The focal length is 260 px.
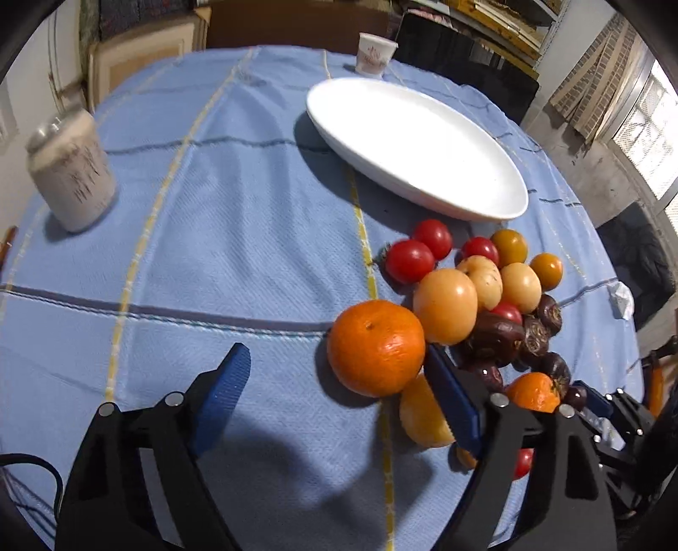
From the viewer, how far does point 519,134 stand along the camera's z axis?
1.425 ft

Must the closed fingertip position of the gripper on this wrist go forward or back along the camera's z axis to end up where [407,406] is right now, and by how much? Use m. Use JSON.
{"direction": "back", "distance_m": 0.019}

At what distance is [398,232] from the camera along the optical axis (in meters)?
0.187

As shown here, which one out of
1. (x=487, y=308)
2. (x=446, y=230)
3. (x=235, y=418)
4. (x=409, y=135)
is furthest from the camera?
(x=409, y=135)

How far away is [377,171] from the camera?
0.166 meters

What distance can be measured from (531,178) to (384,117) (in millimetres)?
247

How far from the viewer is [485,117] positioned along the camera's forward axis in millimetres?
424

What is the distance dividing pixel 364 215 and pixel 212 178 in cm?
12.1

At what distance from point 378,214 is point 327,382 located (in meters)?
0.126

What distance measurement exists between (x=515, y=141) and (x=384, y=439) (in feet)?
1.770

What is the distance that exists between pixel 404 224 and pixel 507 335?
11.1cm

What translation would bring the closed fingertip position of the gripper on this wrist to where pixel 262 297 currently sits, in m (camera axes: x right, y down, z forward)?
(-0.041, -0.025, 0.012)

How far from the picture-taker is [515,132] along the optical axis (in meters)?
0.428

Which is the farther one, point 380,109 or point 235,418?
point 380,109

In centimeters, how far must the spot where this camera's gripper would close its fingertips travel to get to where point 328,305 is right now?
2.7

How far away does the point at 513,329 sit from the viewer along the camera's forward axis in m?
0.122

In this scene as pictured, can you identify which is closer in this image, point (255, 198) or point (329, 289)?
point (329, 289)

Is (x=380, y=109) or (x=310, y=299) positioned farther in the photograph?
(x=380, y=109)

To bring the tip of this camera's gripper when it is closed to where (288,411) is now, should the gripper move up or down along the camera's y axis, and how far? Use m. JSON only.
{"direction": "down", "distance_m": 0.030}

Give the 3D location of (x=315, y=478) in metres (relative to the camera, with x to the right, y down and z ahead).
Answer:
(-0.010, 0.098, 0.101)

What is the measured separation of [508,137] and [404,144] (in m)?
0.308

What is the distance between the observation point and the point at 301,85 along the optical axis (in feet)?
0.967

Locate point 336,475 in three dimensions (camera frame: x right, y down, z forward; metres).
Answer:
(0.001, 0.098, 0.104)

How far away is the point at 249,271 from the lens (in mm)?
148

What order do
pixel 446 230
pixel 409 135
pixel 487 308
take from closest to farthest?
pixel 487 308
pixel 446 230
pixel 409 135

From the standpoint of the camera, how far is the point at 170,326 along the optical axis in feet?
0.399

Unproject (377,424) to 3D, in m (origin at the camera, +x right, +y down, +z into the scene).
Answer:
(0.022, 0.076, 0.121)
